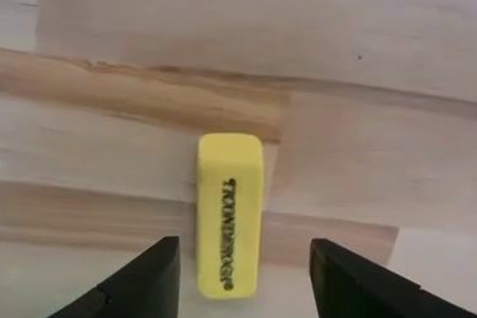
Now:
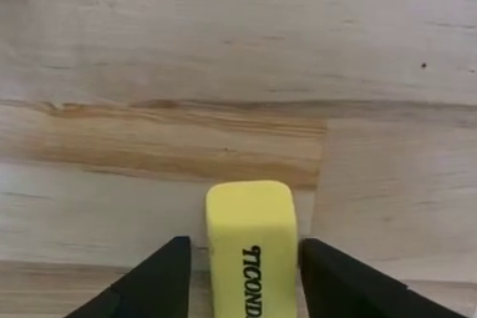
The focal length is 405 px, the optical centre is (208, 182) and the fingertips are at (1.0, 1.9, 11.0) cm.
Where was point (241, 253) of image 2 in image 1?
[221, 184]
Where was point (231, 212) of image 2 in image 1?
[216, 156]
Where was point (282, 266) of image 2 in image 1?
[252, 197]
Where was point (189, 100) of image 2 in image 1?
[191, 68]
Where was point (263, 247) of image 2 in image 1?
[238, 181]
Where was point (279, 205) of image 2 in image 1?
[252, 152]
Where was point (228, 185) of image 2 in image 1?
[215, 135]
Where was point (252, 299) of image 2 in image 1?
[227, 221]
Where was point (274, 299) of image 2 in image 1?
[244, 223]
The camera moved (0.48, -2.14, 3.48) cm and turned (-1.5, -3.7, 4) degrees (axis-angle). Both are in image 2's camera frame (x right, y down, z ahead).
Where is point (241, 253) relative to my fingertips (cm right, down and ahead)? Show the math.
Same point in image 1: (221, 184)
Lens distortion: small
Corrected for the turn = (221, 184) rotated by (1.5, 3.7, -4) degrees = (247, 172)
Disparity in y = 172 − 253 = -81 px
Pixels from centre = 172 − 182 = -10 px
Depth = (focal length × move down − pixels from centre × move ahead) ÷ disparity = (405 × (-2.14) − (-10) × 3.48) ÷ (-81) = (-866.7 − (-34.8)) ÷ (-81) = -831.9 ÷ (-81) = 10.3 cm
Right of the camera = (x − centre x) × depth ÷ focal length = (241 − 208) × 10.3 ÷ 405 = 0.8 cm
Down from the camera = (y − centre y) × depth ÷ focal length = (253 − 182) × 10.3 ÷ 405 = 1.8 cm
From the fingertips = (right, down, depth) − fingertips = (0.8, 1.8, 10.3) − (1.0, 1.9, 11.0) = (-0.2, -0.1, -0.7) cm
Would closing now pinch that exact spot? yes
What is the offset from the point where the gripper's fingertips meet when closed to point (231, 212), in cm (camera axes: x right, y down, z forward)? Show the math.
Same point in image 1: (216, 156)
Lens distortion: small
Corrected for the turn = (216, 156) rotated by (1.5, 3.7, -4) degrees = (240, 144)
Disparity in y = 144 − 212 = -68 px
Pixels from centre = 144 − 182 = -38 px
Depth = (focal length × move down − pixels from centre × move ahead) ÷ disparity = (405 × (-2.14) − (-38) × 3.48) ÷ (-68) = (-866.7 − (-132.24)) ÷ (-68) = -734.46 ÷ (-68) = 10.8 cm
Right of the camera = (x − centre x) × depth ÷ focal length = (231 − 208) × 10.8 ÷ 405 = 0.6 cm
Down from the camera = (y − centre y) × depth ÷ focal length = (212 − 182) × 10.8 ÷ 405 = 0.8 cm
From the fingertips = (right, down, depth) − fingertips = (0.6, 0.8, 10.8) − (1.0, 1.9, 11.0) = (-0.4, -1.1, -0.2) cm
Would closing now pinch that exact spot? maybe
